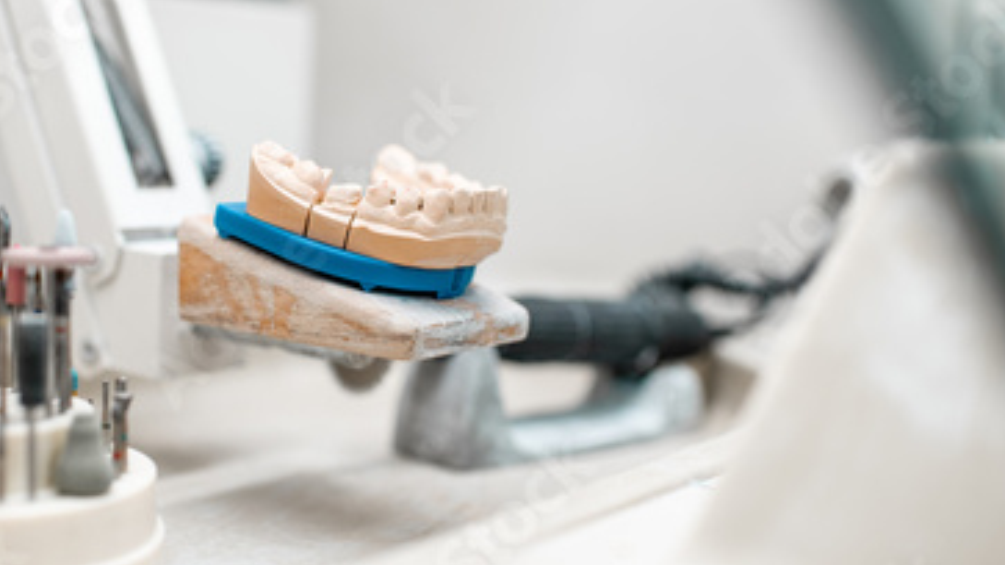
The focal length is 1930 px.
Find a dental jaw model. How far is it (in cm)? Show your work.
Pixel: (380, 211)
Endpoints: (250, 186), (505, 228)
Size in the image = sqrt((505 - 250)^2 + (228 - 186)^2) = 258 px
Physical size ≈ 5.8 cm
Depth = focal length * physical size / size in the image = 1930 * 5.8 / 258 = 43.4 cm
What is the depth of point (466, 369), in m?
0.54
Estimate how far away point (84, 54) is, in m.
0.50
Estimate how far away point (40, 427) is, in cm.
37.5
